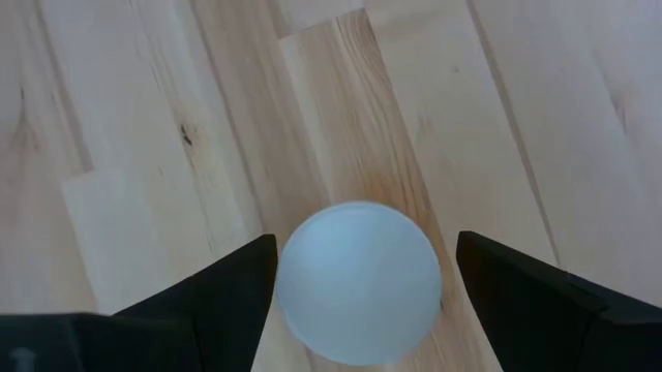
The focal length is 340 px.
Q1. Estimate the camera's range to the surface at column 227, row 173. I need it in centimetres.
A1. The camera is 16.3 centimetres from the surface at column 227, row 173.

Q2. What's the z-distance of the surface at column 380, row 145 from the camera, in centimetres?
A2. That's 15.4 centimetres.

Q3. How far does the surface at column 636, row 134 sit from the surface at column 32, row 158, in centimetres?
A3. Just about 28.8 centimetres.

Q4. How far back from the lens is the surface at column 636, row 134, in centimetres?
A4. Roughly 14.0 centimetres from the viewpoint.

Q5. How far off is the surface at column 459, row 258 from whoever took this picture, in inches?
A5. 4.1 inches or so.

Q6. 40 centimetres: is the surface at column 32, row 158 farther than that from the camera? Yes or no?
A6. No

